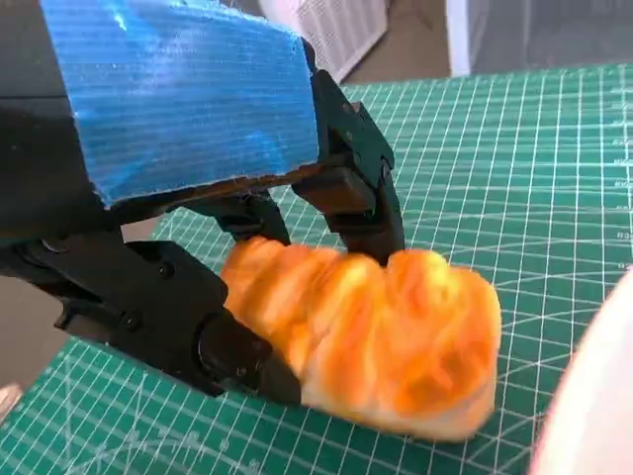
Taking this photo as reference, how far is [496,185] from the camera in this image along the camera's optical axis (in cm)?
19.3

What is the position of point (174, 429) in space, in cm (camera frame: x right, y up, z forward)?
(-6.0, -8.1, 16.5)

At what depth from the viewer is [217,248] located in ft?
0.757

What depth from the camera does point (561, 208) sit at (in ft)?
0.568

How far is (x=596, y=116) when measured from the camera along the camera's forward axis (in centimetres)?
20.1

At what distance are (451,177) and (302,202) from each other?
8.5cm

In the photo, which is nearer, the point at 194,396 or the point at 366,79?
the point at 194,396

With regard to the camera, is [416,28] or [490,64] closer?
[490,64]

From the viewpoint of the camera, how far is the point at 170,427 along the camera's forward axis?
0.547ft

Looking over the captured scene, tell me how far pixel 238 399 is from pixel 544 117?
0.215 metres

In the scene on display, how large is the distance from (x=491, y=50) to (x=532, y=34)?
12.2 cm

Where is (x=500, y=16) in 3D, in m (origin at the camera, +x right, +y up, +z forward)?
(0.565, 0.680, 1.168)

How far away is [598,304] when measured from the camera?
0.143 metres

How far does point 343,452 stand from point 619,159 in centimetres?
17.9

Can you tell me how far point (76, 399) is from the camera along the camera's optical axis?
0.192 metres

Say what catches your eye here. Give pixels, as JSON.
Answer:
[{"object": "pink bowl", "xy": [593, 412]}]

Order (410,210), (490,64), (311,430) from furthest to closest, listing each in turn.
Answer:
(490,64)
(410,210)
(311,430)

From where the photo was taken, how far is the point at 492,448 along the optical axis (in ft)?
0.411
